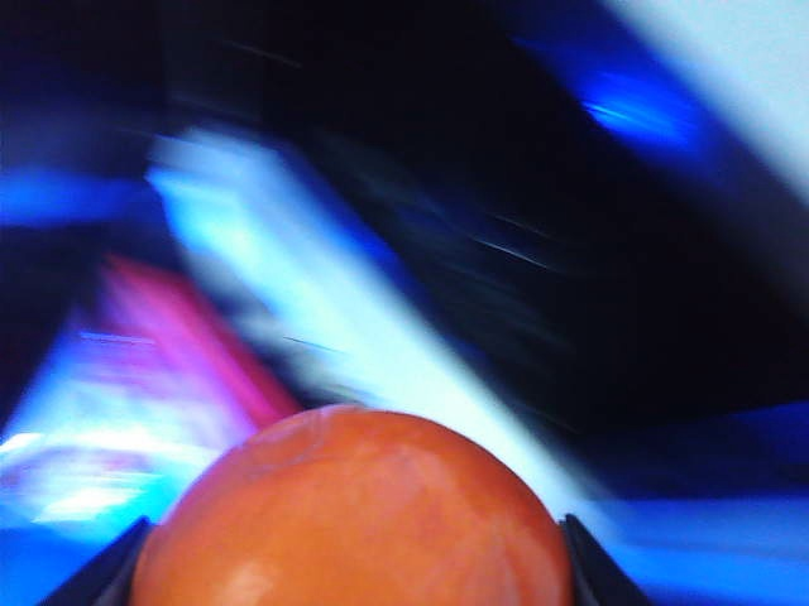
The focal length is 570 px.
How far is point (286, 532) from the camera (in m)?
0.076
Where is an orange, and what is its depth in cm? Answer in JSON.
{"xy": [346, 505], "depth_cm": 7.9}
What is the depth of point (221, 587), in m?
0.072
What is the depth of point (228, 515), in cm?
7.9
